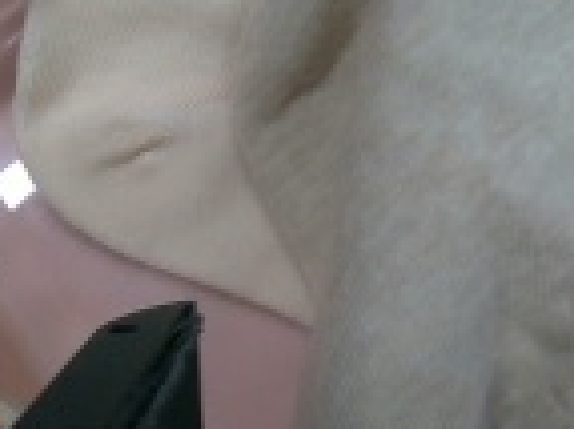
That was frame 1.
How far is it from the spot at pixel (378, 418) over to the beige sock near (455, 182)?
29 mm

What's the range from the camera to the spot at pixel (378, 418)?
94 mm

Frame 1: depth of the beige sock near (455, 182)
101 mm

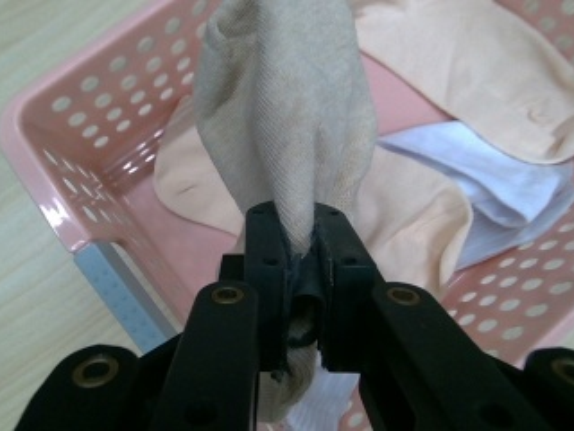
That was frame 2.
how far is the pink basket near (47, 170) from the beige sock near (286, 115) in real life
109 mm

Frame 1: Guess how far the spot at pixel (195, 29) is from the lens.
152 mm

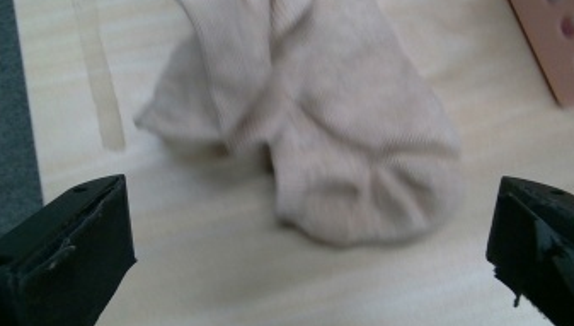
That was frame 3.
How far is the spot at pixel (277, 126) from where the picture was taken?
153 mm

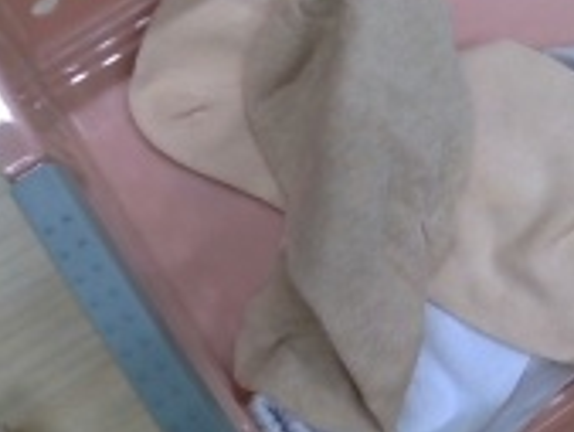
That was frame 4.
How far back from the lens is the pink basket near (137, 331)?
148 mm

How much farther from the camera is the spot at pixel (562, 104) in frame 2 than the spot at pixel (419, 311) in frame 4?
57 mm

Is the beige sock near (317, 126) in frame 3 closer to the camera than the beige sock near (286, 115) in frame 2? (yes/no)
No

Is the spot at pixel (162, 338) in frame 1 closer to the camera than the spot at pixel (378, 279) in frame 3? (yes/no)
Yes

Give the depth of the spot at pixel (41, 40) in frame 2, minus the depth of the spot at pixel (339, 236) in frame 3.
87 mm

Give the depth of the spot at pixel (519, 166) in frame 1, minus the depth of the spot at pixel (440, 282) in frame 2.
-112 mm

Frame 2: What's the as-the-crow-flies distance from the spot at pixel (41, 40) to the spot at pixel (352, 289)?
260 mm

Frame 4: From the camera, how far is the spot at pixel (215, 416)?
148 mm

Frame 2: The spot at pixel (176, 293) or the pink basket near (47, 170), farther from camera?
The spot at pixel (176, 293)

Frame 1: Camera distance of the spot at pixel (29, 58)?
151 mm

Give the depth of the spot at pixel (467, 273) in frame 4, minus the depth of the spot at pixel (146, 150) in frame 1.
74 mm

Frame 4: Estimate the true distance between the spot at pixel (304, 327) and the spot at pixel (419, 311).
32 mm

